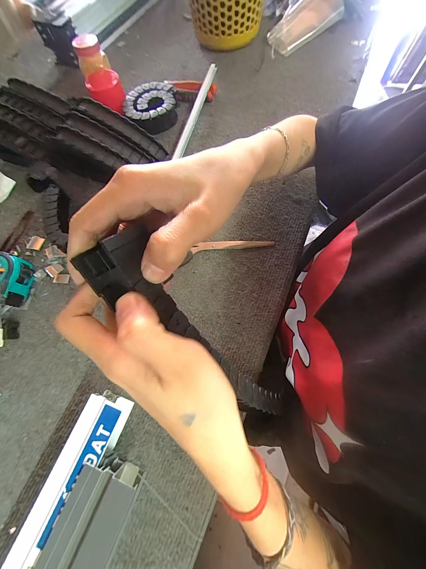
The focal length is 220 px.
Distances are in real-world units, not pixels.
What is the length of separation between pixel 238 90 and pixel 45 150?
367 millimetres

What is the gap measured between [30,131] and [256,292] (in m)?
0.414

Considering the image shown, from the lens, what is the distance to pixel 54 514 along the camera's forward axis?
7.95 inches

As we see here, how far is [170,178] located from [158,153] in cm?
30.4

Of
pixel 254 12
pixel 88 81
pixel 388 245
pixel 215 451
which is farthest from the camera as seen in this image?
pixel 254 12

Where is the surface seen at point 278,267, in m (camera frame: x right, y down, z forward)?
(0.094, -0.024, 0.310)

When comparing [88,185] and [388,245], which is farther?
[88,185]

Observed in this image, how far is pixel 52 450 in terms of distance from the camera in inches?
9.73

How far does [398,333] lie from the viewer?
0.457 feet

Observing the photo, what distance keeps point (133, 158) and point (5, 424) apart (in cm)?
39.6

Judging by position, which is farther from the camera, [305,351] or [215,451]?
[305,351]

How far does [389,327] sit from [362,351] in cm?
2.4

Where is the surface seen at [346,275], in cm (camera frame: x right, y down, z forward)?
(11.2, -0.7, 18.2)

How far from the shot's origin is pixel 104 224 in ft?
0.410

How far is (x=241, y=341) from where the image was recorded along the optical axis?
27.8 centimetres

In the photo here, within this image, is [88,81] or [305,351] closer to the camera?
[305,351]

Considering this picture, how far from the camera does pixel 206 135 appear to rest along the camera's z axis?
1.362ft

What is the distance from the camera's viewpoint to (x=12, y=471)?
24.1 cm

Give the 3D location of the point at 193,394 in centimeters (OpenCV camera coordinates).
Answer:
(-1.0, 5.4, 10.8)

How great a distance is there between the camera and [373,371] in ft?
0.461

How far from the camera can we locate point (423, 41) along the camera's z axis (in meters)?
1.595

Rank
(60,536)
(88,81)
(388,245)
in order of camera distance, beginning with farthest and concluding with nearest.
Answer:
1. (88,81)
2. (60,536)
3. (388,245)

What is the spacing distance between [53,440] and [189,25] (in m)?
0.877
